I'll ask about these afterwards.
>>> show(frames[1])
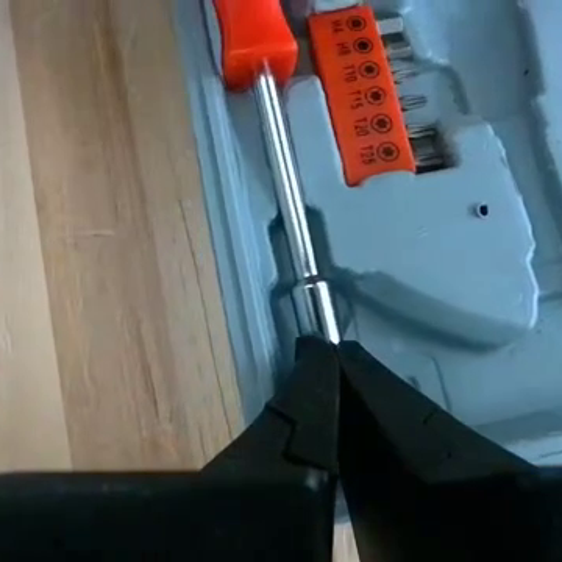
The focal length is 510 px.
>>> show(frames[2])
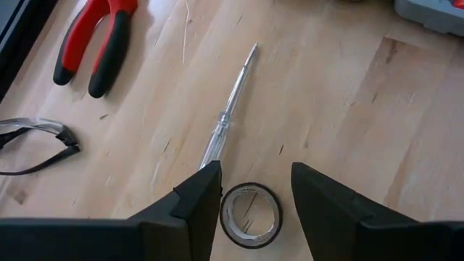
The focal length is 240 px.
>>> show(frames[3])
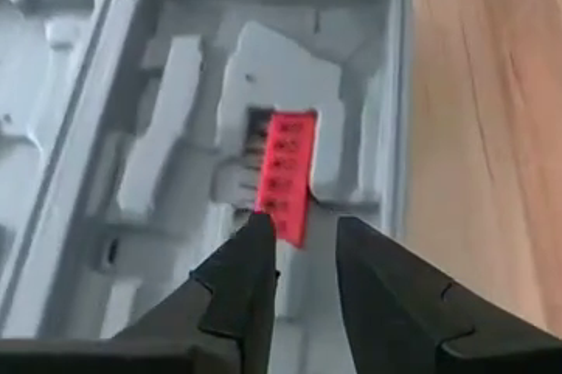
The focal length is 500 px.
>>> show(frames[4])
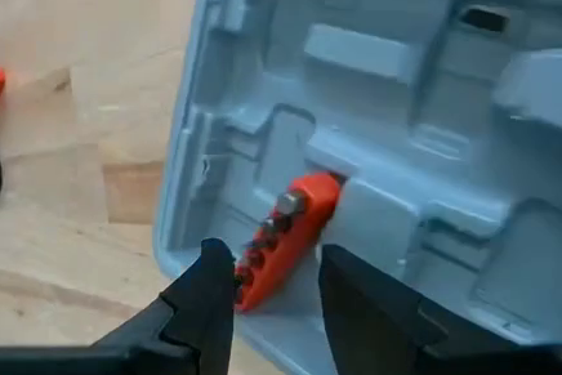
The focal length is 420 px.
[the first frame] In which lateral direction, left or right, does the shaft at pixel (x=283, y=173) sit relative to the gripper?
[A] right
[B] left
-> B
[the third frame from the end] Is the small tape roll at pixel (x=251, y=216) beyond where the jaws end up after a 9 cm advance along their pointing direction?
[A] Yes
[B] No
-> B
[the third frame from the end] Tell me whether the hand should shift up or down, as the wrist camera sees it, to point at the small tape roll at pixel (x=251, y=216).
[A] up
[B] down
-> B
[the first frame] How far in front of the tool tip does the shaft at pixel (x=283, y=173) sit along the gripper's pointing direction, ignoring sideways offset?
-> 1.4 cm
